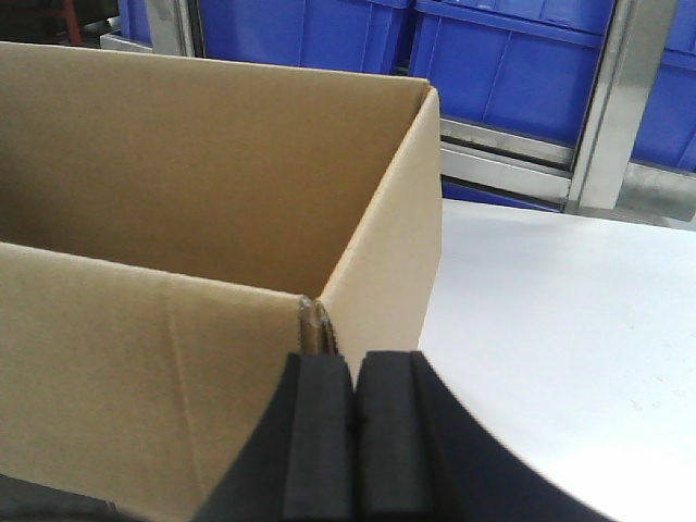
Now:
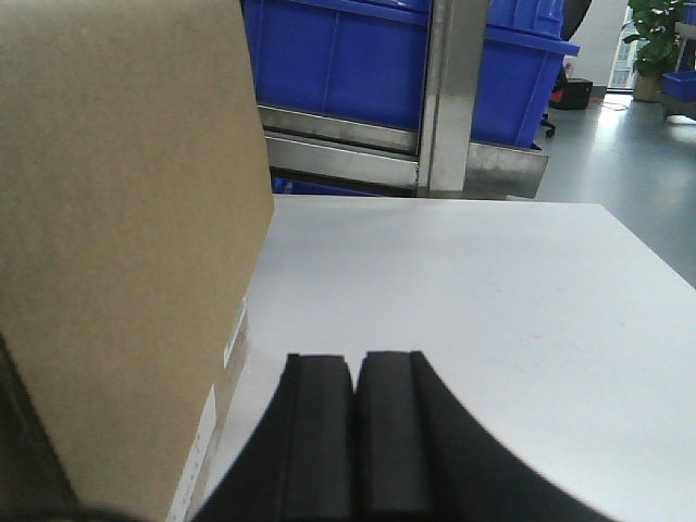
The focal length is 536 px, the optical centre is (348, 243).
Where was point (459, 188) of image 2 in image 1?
[610, 206]
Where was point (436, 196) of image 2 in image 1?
[585, 213]
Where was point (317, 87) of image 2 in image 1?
[480, 99]
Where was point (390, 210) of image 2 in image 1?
[536, 225]
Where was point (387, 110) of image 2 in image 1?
[547, 124]
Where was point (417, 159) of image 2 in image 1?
[570, 175]
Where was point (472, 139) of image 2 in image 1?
[632, 159]
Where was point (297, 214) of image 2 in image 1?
[448, 220]
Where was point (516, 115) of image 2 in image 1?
[683, 138]
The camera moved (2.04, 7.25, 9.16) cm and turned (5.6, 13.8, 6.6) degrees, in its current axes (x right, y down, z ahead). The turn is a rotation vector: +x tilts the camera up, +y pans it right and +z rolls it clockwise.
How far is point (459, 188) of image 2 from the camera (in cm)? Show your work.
Match in image 1: (610, 206)
Lens distortion: small
Corrected for the turn = (610, 206) rotated by (-5.6, -13.8, -6.6) degrees = (461, 239)
Shift in y = 239 - 188 = 51 px
Pixels from centre = 239 - 243 = -4 px
Depth = (focal length * move down - pixels from centre * move ahead) / shift = (536 * 7.25 - (-4) * 9.16) / 51 = (3886 - (-36.64)) / 51 = 3922.64 / 51 = 76.9 cm
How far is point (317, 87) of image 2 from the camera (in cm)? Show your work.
Match in image 1: (480, 99)
Lens distortion: small
Corrected for the turn = (480, 99) rotated by (-5.6, -13.8, -6.6) degrees = (334, 151)
Shift in y = 151 - 87 = 64 px
Pixels from centre = 151 - 243 = -92 px
Depth = (focal length * move down - pixels from centre * move ahead) / shift = (536 * 7.25 - (-92) * 9.16) / 64 = (3886 - (-842.72)) / 64 = 4728.72 / 64 = 73.9 cm
